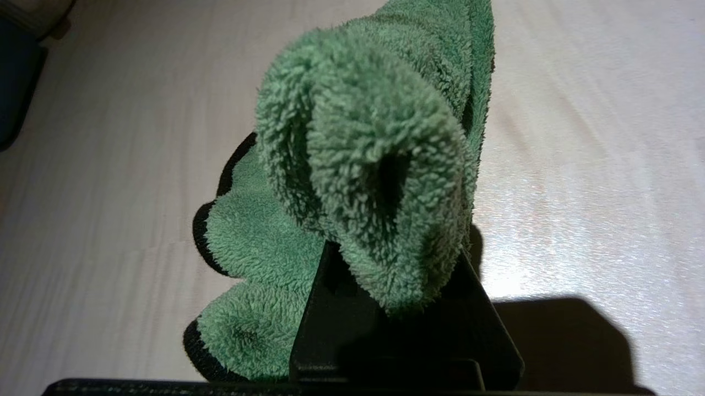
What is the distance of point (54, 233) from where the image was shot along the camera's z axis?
236mm

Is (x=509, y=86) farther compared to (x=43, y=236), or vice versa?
(x=43, y=236)

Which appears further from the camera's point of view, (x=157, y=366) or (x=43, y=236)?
(x=43, y=236)

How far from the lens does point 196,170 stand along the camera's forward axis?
20.5 cm

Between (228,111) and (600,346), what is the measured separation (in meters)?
0.207

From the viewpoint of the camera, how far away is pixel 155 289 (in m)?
0.186

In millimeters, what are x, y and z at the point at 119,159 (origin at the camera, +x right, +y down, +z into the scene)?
(-156, -29, 237)

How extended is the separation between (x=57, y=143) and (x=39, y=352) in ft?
0.515

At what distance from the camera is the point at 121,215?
21.7cm

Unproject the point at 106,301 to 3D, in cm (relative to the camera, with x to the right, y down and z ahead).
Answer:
(-13.7, 5.4, 19.7)

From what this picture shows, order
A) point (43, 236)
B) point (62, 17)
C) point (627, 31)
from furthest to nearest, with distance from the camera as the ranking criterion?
1. point (62, 17)
2. point (43, 236)
3. point (627, 31)

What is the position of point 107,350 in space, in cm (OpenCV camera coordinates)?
(-12.8, 7.6, 18.5)

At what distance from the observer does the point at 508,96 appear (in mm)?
150

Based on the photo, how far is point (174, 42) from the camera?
26.2 centimetres

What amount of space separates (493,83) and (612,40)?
0.046m

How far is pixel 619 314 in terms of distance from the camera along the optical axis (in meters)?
0.111

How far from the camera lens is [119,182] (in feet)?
0.749

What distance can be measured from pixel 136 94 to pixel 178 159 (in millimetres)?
84

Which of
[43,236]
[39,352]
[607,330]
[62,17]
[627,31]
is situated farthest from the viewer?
[62,17]

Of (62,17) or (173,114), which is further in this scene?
(62,17)

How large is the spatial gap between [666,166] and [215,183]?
0.197m

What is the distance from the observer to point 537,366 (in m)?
0.115

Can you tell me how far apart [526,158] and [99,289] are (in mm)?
230
